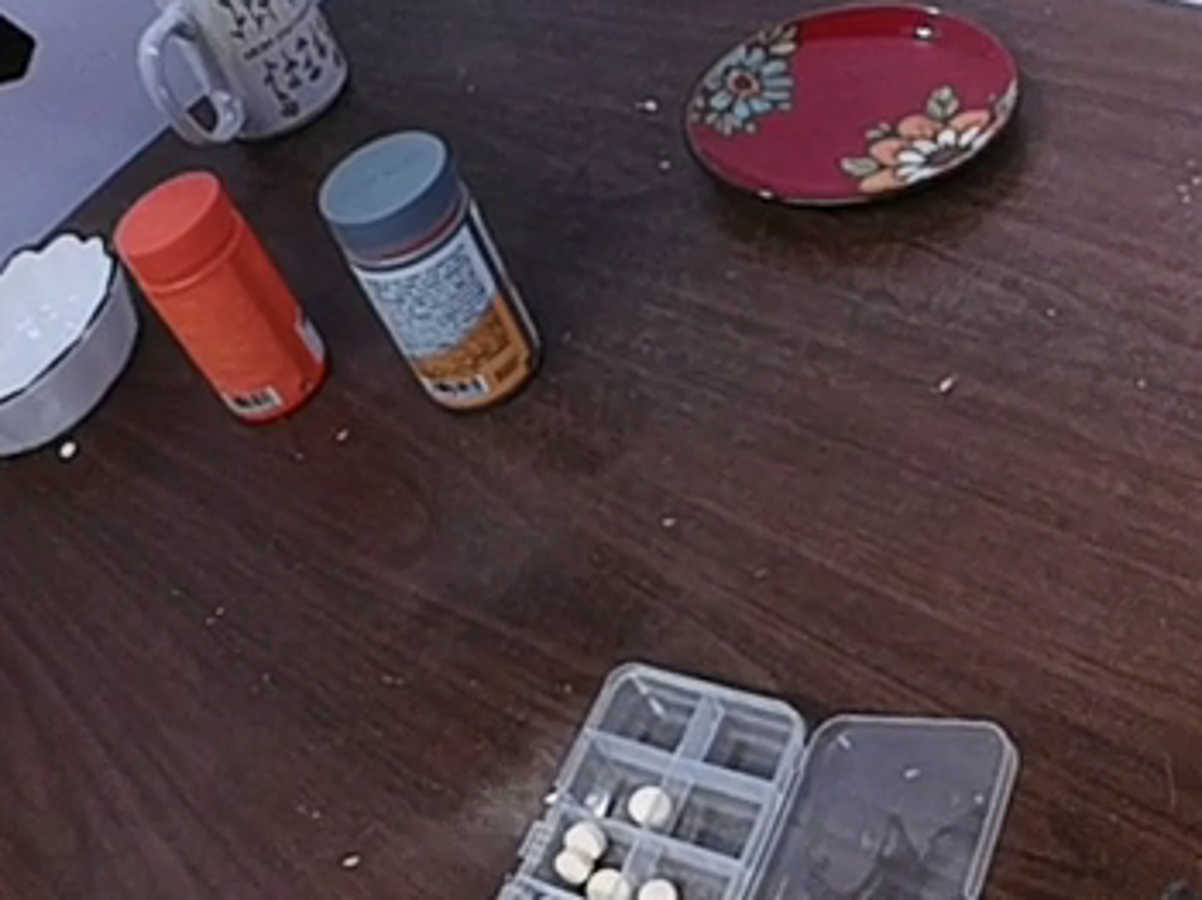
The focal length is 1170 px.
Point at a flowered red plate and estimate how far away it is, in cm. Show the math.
Position in the image: (849, 104)
Endpoints: (688, 137), (1014, 72)
Apparent size = √((1014 - 688)² + (137 - 72)²) = 332 px
Actual size ≈ 15.6 cm
Distance from the camera = focal length × actual size / apparent size = 1170 × 15.6 / 332 = 55.0 cm
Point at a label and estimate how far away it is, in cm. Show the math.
Position in the image: (444, 307)
Endpoints: (398, 346), (512, 291)
Apparent size = √((512 - 398)² + (346 - 291)²) = 127 px
Actual size ≈ 5.0 cm
Distance from the camera = focal length × actual size / apparent size = 1170 × 5.0 / 127 = 46.1 cm
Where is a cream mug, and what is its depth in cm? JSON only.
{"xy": [238, 8], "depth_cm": 62.5}
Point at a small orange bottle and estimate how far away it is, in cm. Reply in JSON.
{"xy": [187, 242], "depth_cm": 44.1}
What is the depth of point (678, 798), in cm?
32.5
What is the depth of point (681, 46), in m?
0.633
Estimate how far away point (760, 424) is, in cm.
43.1
